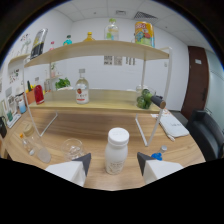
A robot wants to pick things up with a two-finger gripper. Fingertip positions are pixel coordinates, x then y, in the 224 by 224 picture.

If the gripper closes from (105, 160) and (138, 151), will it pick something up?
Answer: No

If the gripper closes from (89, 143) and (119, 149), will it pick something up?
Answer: No

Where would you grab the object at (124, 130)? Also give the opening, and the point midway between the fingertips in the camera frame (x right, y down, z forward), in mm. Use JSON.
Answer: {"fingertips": [[102, 144], [132, 148]], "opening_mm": 62, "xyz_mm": [10, 68, 166]}

